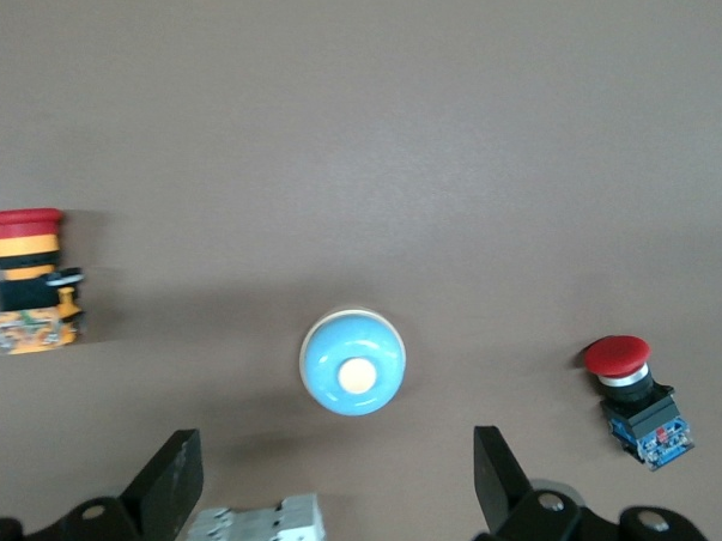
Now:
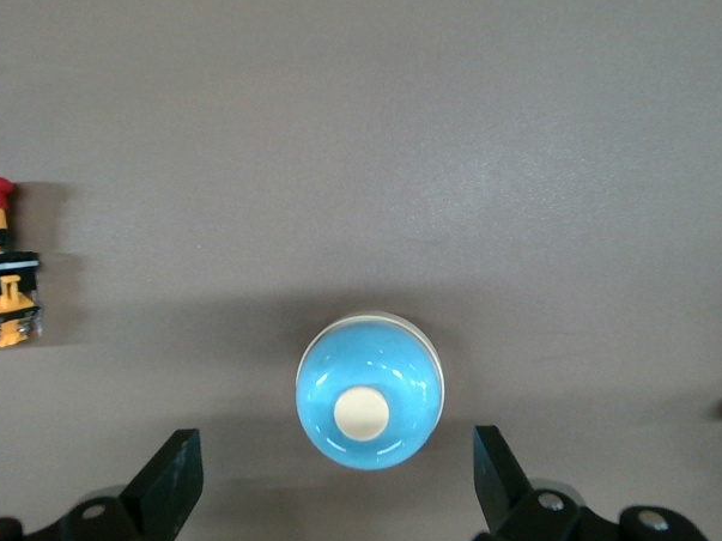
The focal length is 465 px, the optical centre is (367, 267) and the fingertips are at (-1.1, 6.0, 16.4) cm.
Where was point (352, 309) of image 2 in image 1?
[337, 305]
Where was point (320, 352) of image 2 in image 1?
[321, 337]
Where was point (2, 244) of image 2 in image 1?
[55, 263]
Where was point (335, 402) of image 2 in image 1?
[339, 370]
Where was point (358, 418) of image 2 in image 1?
[355, 379]
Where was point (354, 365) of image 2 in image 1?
[348, 345]
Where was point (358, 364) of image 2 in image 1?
[351, 344]
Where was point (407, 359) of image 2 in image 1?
[382, 339]
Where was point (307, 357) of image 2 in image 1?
[310, 341]
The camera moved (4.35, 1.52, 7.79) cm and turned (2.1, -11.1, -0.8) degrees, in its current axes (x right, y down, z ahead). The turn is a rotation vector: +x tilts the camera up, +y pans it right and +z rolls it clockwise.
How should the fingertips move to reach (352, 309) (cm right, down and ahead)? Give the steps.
Match in image 1: (337, 305)
Lens distortion: small
Without the rotation = (337, 305) rotated by (-2.1, 11.1, 0.8) degrees = (427, 323)
Disparity in x = 427 - 352 = 75 px
Pixels from centre = 427 - 367 = 60 px
Depth = (focal length · move right - pixels from centre · move ahead) / disparity = (465 · 4.35 - 60 · 7.79) / 75 = (2022.75 - 467.4) / 75 = 1555.35 / 75 = 20.7 cm
Right of the camera = (x - centre x) · depth / focal length = (352 - 367) · 20.7 / 465 = -0.7 cm
Down from the camera = (y - centre y) · depth / focal length = (309 - 267) · 20.7 / 465 = 1.9 cm
From the fingertips = (right, down, depth) - fingertips = (-0.7, 1.9, 20.7) - (-1.1, 6.0, 16.4) = (0.4, -4.1, 4.3) cm
Between the fingers? no
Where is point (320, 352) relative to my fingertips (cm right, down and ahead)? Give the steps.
Match in image 1: (321, 337)
Lens distortion: small
Without the rotation = (321, 337) rotated by (-2.1, 11.1, 0.8) degrees = (410, 355)
Disparity in x = 410 - 320 = 90 px
Pixels from centre = 410 - 367 = 43 px
Depth = (focal length · move right - pixels from centre · move ahead) / disparity = (465 · 4.35 - 43 · 7.79) / 90 = (2022.75 - 334.97) / 90 = 1687.78 / 90 = 18.8 cm
Right of the camera = (x - centre x) · depth / focal length = (320 - 367) · 18.8 / 465 = -1.9 cm
Down from the camera = (y - centre y) · depth / focal length = (352 - 267) · 18.8 / 465 = 3.4 cm
From the fingertips = (right, down, depth) - fingertips = (-1.9, 3.4, 18.8) - (-1.1, 6.0, 16.4) = (-0.8, -2.6, 2.4) cm
Between the fingers? no
